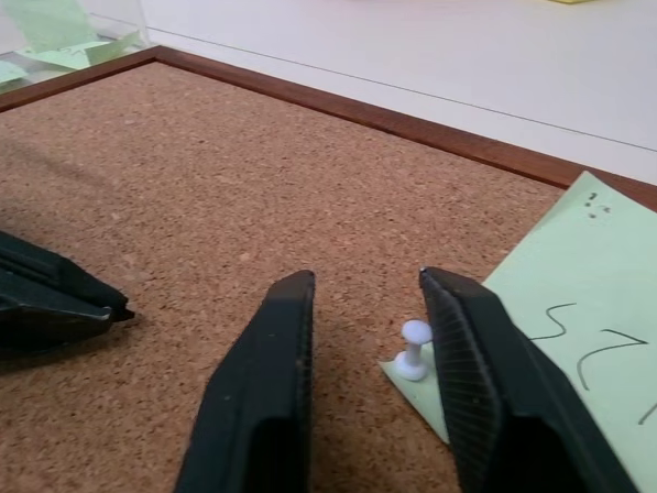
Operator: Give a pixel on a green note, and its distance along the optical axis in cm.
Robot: (578,309), 11cm
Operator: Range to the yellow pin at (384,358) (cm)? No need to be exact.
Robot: Not in the image
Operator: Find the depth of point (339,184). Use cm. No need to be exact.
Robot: 16
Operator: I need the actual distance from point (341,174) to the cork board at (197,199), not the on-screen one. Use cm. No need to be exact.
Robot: 5
